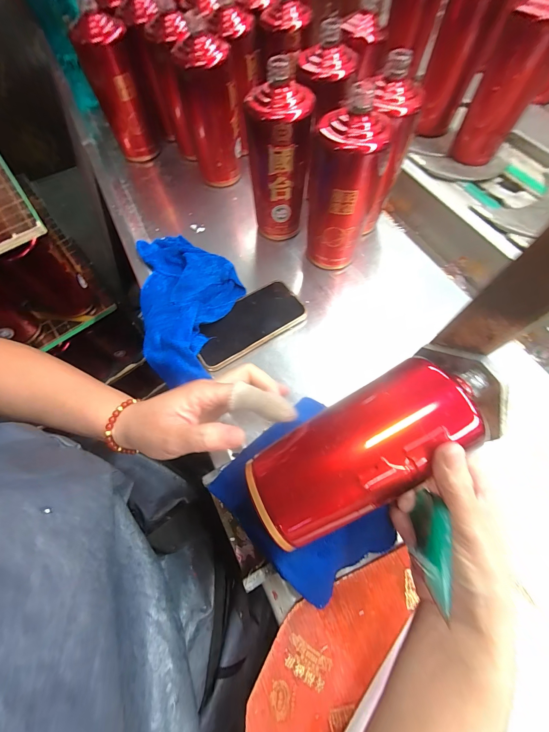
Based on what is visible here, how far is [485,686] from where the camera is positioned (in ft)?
0.508

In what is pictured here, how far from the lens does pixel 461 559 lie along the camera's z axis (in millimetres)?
174

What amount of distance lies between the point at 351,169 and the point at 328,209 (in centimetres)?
4.7

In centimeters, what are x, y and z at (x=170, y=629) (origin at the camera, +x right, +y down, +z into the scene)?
(-8.4, 21.4, 22.4)

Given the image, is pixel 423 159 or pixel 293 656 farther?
pixel 423 159

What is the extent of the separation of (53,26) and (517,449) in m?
1.041

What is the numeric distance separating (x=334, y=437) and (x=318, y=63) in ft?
1.521

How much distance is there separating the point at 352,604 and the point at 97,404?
0.301m

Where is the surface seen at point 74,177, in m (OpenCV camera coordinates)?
(-1.106, -1.042, 1.531)

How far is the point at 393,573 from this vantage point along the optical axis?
0.841ft

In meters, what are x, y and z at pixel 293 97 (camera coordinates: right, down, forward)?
(0.020, -0.297, 0.305)

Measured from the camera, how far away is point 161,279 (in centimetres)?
41.9

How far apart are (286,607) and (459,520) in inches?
7.17

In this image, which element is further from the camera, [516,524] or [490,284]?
[516,524]

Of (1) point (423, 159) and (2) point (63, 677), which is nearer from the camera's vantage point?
(2) point (63, 677)

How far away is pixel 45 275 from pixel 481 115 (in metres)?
0.767

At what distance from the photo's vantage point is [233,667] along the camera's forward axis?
10.70 inches

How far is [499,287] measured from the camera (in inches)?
7.21

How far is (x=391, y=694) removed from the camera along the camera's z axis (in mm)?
180

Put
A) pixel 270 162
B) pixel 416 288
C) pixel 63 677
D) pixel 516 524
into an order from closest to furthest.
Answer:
1. pixel 63 677
2. pixel 516 524
3. pixel 270 162
4. pixel 416 288

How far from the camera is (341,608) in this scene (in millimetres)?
249

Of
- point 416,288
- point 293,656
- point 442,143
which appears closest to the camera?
point 293,656

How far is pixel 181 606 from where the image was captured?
0.872ft
